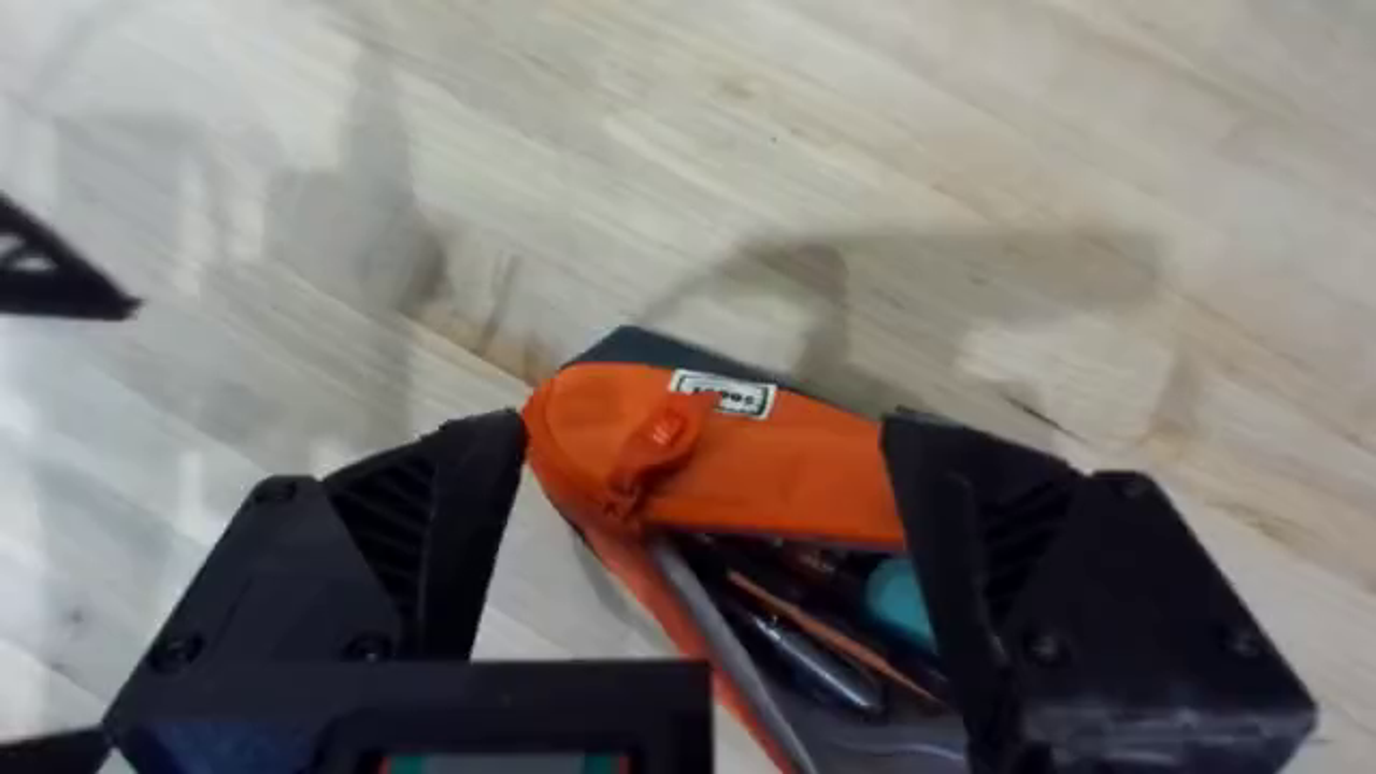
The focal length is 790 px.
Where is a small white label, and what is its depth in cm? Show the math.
Position in the image: (747, 396)
Opposite edges: (672, 385), (773, 403)
Size in pixels = √((773 − 672)² + (403 − 385)²) = 103 px
Physical size ≈ 3.6 cm
Distance = focal length × physical size ÷ size in pixels = 790 × 3.6 ÷ 103 = 27.6 cm
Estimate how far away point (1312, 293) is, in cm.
29.0
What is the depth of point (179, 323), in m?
0.348
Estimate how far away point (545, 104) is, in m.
0.322
